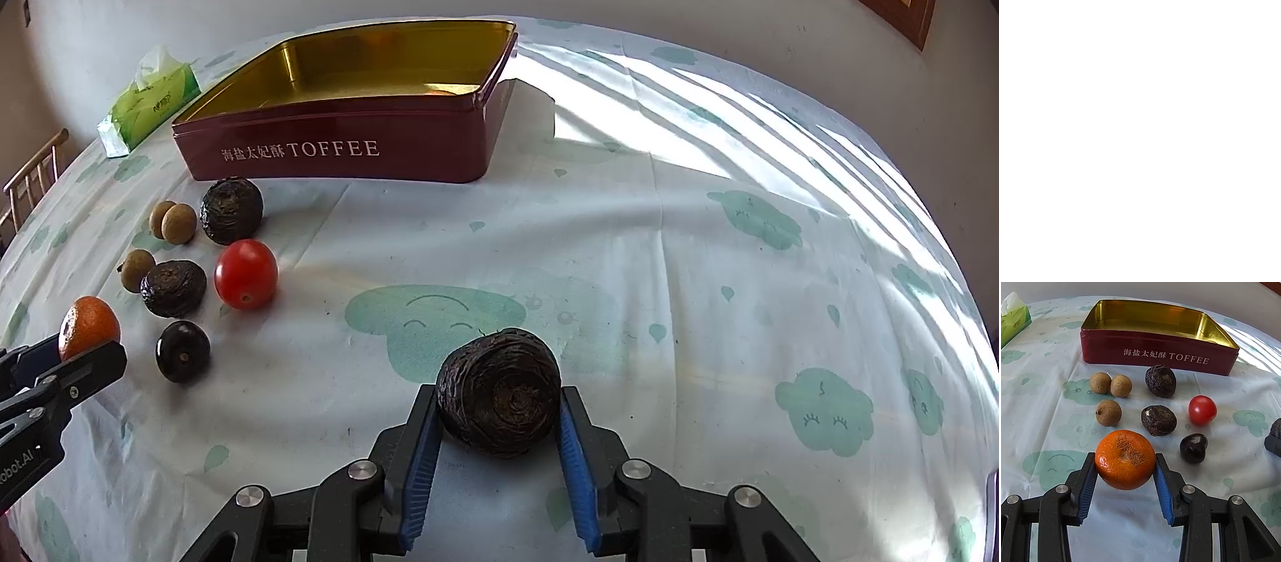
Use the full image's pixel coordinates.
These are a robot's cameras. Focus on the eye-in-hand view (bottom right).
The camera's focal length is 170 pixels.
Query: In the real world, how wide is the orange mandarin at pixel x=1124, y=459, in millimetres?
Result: 39 mm or so.
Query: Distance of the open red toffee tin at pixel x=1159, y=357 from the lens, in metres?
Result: Close to 0.215 m.
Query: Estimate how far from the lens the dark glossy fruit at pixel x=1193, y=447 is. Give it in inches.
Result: 5.2 in from the camera.
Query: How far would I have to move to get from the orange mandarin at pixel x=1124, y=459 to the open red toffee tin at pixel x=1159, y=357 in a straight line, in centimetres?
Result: Roughly 16.2 cm in a straight line.
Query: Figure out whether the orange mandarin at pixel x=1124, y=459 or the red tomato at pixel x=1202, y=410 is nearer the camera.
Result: The orange mandarin, by the look of it.
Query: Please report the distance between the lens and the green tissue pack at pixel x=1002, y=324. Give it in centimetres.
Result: The depth is 24.5 cm.
